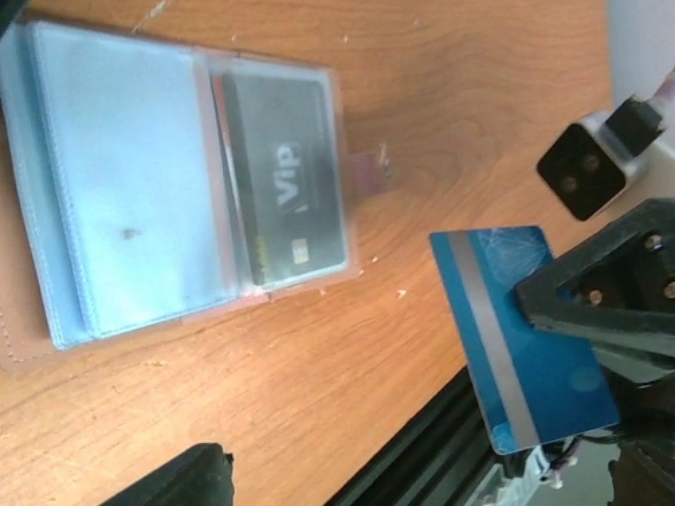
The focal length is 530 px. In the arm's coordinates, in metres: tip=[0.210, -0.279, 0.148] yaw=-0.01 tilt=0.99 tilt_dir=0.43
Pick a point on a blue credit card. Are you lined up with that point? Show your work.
Blue credit card: pixel (540, 383)
Going straight down, the gripper lands at: (90, 369)
Gap right in the picture ≈ 0.099 m
Gap up in the picture ≈ -0.007 m
Picture right, in the arm's axes = (cos(yaw), sin(yaw)) = (cos(-0.01), sin(-0.01)) = (1.000, -0.010)
Picture up, in the arm's axes = (-sin(yaw), cos(yaw)) = (0.010, 1.000)
Move = gap right × picture right + gap up × picture up = 0.099 × (1.000, -0.010) + (-0.007) × (0.010, 1.000) = (0.099, -0.008) m
Goal = tip + move = (0.210, -0.279) + (0.099, -0.008) = (0.309, -0.287) m
Distance to move = √(0.099² + (-0.008)²) = 0.099 m
Lined up (within 0.02 m)? 0.099 ≥ 0.02, so no
